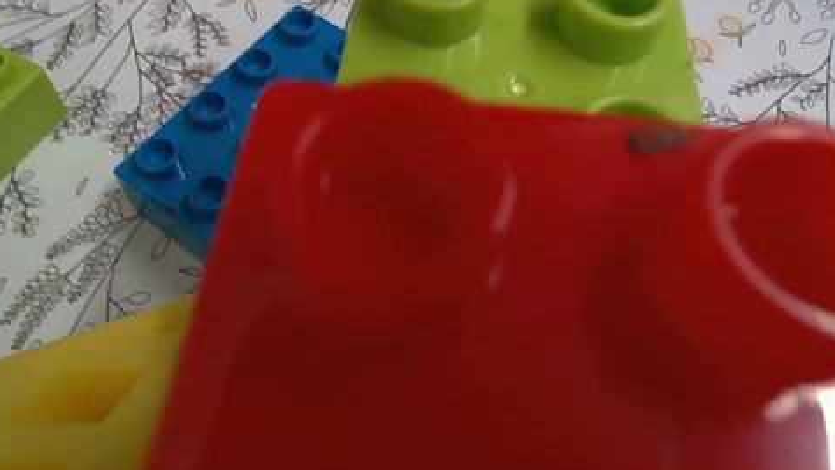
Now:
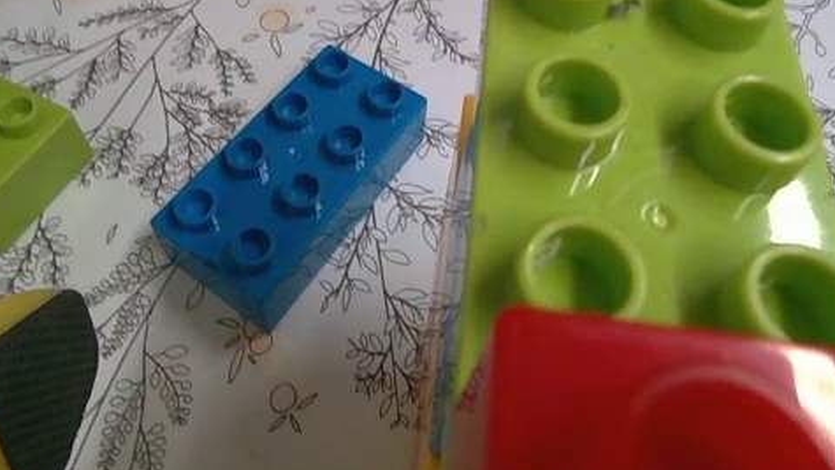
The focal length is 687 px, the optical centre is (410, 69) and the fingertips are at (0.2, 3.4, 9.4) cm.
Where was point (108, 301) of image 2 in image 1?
[75, 250]
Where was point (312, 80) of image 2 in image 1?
[278, 38]
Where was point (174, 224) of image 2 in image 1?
[137, 172]
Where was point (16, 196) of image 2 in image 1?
out of view
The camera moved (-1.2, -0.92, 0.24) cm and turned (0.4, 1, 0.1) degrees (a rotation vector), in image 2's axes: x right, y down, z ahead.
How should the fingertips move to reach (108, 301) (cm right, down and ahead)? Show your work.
Same point in image 1: (75, 250)
Lens distortion: small
Corrected for the turn = (75, 250) rotated by (-0.4, -1, -0.1) degrees = (60, 257)
Parallax in x = 60 - 108 = -48 px
Pixels from centre = 60 - 410 = -350 px
Depth = (focal length * move right - pixels from centre * move ahead) / parallax = (687 * (-1.2) - (-350) * 0.24) / (-48) = (-824.4 - (-84)) / (-48) = -740.4 / (-48) = 15.4 cm
Right of the camera = (x - centre x) * depth / focal length = (108 - 410) * 15.4 / 687 = -6.8 cm
Down from the camera = (y - centre y) * depth / focal length = (301 - 69) * 15.4 / 687 = 5.2 cm
From the fingertips = (right, down, depth) - fingertips = (-6.8, 5.2, 15.4) - (0.2, 3.4, 9.4) = (-7.0, 1.8, 6.0) cm
Would the fingertips close on that exact spot? no
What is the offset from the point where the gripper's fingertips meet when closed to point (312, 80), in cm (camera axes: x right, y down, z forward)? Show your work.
Same point in image 1: (278, 38)
Lens distortion: small
Corrected for the turn = (278, 38) rotated by (-0.4, -1, -0.1) degrees = (266, 43)
Parallax in x = 266 - 312 = -46 px
Pixels from centre = 266 - 410 = -144 px
Depth = (focal length * move right - pixels from centre * move ahead) / parallax = (687 * (-1.2) - (-144) * 0.24) / (-46) = (-824.4 - (-34.56)) / (-46) = -789.84 / (-46) = 17.2 cm
Right of the camera = (x - centre x) * depth / focal length = (312 - 410) * 17.2 / 687 = -2.5 cm
Down from the camera = (y - centre y) * depth / focal length = (80 - 69) * 17.2 / 687 = 0.3 cm
From the fingertips = (right, down, depth) - fingertips = (-2.5, 0.3, 17.2) - (0.2, 3.4, 9.4) = (-2.7, -3.1, 7.8) cm
Would the fingertips close on that exact spot? no
